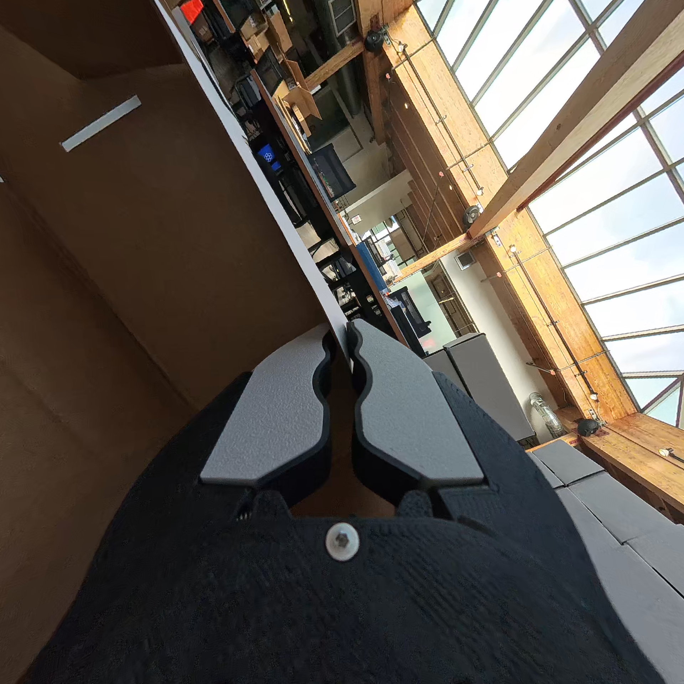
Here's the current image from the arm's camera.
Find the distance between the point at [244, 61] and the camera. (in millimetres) 4281 mm
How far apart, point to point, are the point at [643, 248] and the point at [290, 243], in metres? 6.850 m
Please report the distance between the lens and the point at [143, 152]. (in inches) 4.9 in
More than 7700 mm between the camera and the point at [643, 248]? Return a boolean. false
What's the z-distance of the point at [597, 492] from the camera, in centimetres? 36.5 cm
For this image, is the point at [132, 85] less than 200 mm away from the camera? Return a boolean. true
